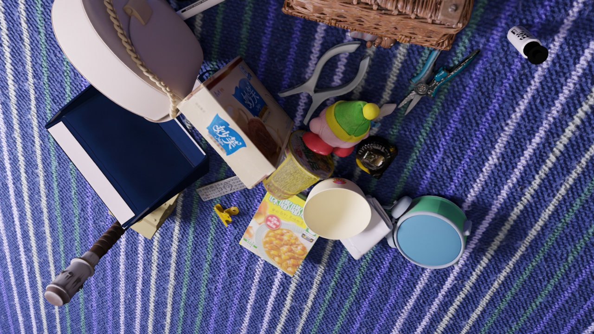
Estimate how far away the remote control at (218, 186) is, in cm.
85.6
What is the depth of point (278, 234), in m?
0.836
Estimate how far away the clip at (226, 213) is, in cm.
88.5
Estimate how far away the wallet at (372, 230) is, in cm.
80.1
